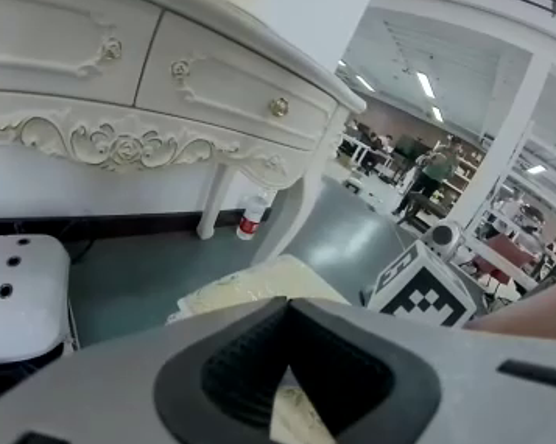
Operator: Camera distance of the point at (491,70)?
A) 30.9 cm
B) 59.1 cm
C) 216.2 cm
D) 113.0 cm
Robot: C
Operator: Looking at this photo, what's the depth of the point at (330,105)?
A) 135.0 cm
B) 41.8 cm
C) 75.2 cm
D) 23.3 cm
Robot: B
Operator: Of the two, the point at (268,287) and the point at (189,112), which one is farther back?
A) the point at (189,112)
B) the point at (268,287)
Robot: B
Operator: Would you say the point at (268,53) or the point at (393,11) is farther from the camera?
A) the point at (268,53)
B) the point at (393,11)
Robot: B
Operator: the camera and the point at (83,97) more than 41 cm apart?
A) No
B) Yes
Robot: A
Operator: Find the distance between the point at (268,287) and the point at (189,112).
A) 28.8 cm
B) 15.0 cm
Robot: A
